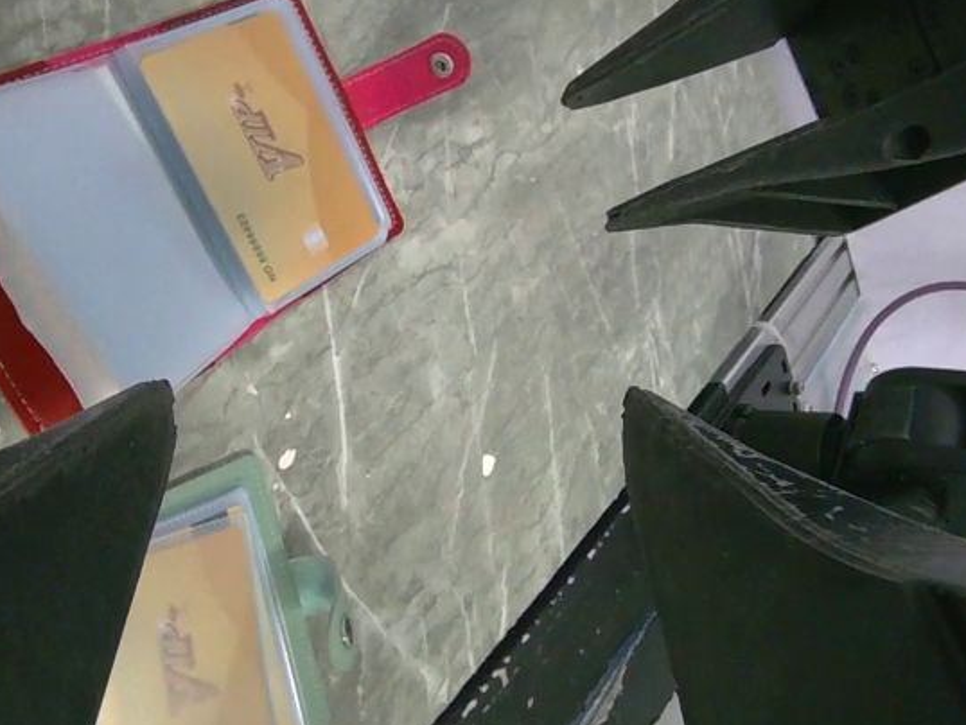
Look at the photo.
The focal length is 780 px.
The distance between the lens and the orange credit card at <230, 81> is 25.2 centimetres.
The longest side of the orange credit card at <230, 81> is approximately 8.8 centimetres.
